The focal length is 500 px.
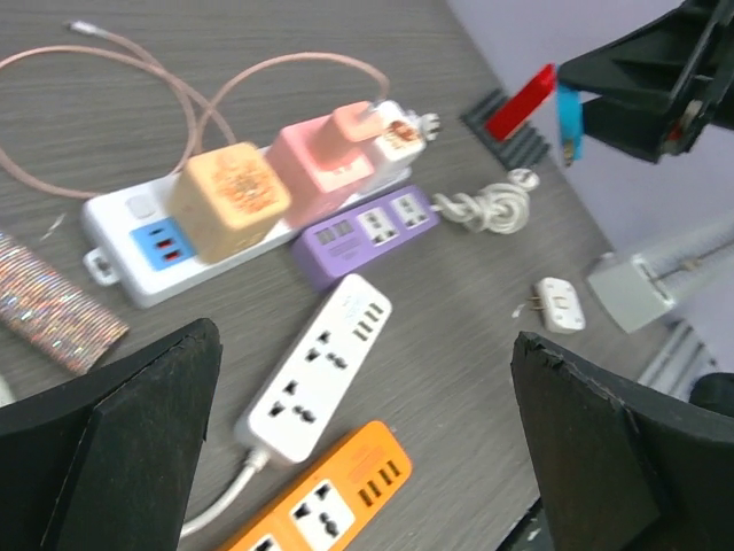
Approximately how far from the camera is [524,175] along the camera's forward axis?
0.611m

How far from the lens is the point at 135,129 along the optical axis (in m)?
0.405

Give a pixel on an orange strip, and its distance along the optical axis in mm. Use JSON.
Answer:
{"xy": [332, 505], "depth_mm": 321}

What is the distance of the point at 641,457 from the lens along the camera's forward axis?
7.7 centimetres

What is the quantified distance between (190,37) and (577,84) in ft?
1.186

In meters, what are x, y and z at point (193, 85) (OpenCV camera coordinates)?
(-0.160, -0.174, 0.456)

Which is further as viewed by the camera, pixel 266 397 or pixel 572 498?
pixel 266 397

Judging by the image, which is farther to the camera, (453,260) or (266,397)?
(453,260)

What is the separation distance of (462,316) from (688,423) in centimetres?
43.6

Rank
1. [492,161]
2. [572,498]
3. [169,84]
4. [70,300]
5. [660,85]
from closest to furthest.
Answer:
[572,498]
[70,300]
[660,85]
[169,84]
[492,161]

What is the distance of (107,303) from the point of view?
0.334 m

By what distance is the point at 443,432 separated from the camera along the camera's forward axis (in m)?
0.430

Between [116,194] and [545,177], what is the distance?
0.585 m

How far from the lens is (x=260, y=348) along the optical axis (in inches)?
14.88

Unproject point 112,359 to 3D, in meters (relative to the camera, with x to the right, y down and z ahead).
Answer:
(-0.164, 0.055, 0.322)

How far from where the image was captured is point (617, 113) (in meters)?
0.395

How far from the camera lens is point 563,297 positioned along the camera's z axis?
0.583 m

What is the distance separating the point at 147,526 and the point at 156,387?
2.8cm
